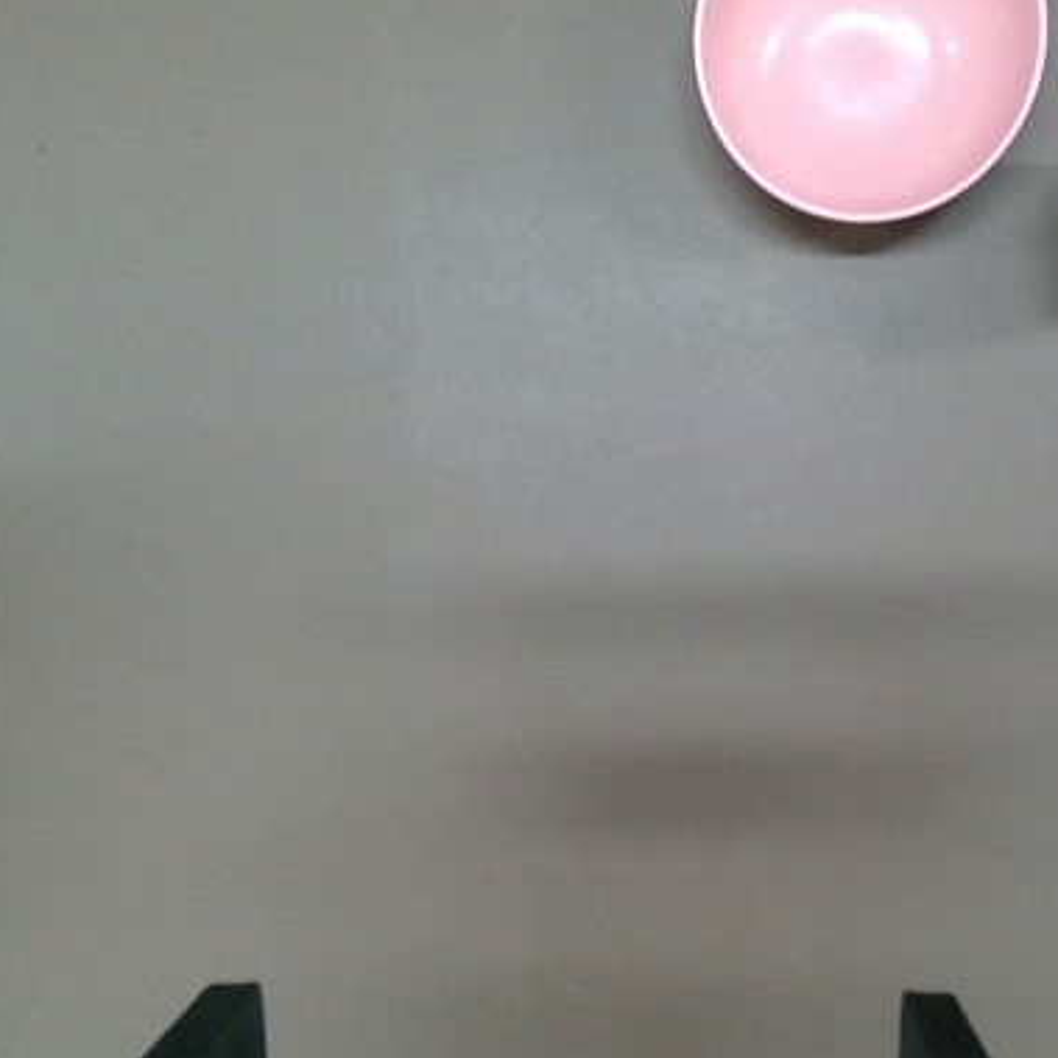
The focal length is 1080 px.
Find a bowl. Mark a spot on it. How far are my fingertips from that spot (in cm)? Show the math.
Where the fingertips would meet: pixel (592, 1014), depth ≈ 16.4 cm
Bowl: pixel (869, 73), depth ≈ 45.1 cm
Forward = object depth − fingertip depth = 45.1 − 16.4 = 28.7 cm
Right of the fingertips ≈ 9.7 cm
Down from the fingertips ≈ -29.0 cm
Total distance = √(forward² + right² + down²) = √(28.7² + 9.7² + (-29.0)²) = 41.9 cm
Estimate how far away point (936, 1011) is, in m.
0.140
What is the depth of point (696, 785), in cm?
52.2
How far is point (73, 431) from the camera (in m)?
0.503
